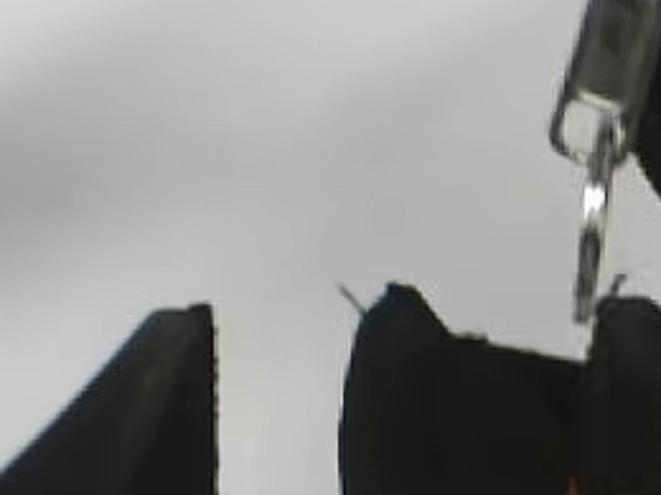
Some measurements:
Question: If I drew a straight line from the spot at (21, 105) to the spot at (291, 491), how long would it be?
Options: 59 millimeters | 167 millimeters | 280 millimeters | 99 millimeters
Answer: 167 millimeters

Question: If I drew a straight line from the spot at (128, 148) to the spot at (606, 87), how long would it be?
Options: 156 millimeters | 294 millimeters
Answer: 294 millimeters

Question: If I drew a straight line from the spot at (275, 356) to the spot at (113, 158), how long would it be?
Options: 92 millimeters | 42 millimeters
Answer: 92 millimeters

